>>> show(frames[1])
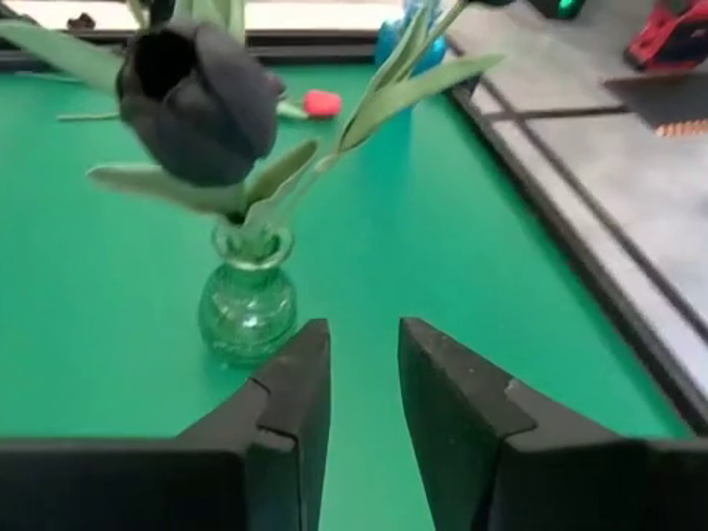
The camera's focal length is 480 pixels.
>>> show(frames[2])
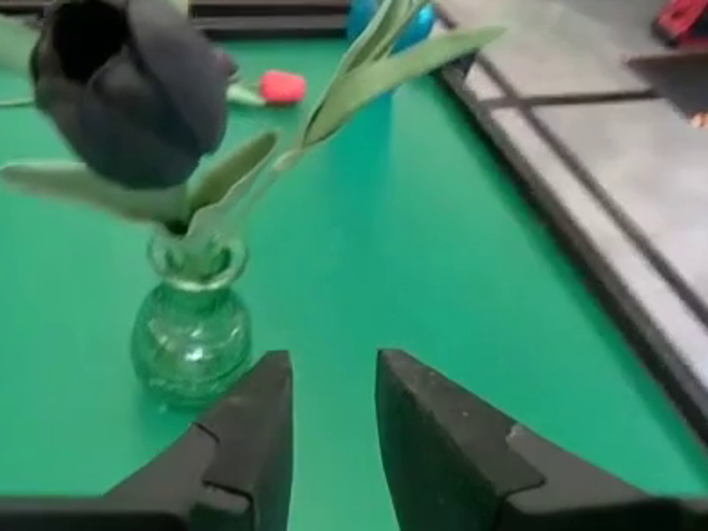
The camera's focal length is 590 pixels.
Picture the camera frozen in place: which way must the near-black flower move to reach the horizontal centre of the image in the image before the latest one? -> Right
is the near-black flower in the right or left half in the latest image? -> Left
